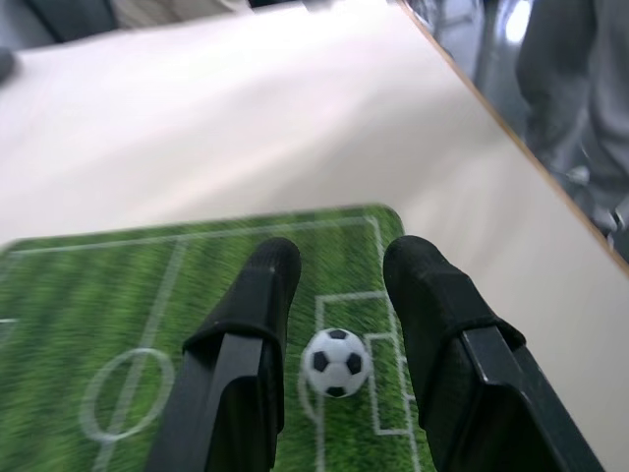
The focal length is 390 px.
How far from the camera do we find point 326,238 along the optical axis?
21.2cm

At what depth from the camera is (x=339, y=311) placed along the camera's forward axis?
173 millimetres

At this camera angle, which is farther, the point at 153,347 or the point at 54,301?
the point at 54,301

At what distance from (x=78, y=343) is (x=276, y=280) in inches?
6.30

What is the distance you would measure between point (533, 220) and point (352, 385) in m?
0.131

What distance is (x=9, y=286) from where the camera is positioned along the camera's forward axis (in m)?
0.234

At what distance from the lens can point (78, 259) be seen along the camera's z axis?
0.794ft

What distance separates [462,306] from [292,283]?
0.138 ft

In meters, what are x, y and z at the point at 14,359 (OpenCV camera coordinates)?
(-0.148, 0.060, 0.189)

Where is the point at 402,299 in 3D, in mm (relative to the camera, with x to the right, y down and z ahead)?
(21, 15, 92)

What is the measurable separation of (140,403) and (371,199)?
15.9cm

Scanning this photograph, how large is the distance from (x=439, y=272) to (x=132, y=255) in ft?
0.680

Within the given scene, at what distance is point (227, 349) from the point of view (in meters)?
0.066

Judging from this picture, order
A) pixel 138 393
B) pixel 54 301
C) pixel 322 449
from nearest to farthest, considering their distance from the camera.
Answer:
pixel 322 449 → pixel 138 393 → pixel 54 301

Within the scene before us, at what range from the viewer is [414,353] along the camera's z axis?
0.276ft

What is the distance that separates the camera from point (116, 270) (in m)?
0.227

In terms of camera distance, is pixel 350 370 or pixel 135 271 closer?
pixel 350 370

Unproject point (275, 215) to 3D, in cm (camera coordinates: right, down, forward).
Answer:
(-2.3, -1.3, 23.5)

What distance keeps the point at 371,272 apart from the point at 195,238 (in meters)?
0.111

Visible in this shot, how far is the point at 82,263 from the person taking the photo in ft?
0.783

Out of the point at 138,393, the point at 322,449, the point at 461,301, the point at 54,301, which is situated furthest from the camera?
the point at 54,301

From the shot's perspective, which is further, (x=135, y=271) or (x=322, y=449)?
(x=135, y=271)

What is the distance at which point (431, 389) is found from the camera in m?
0.074
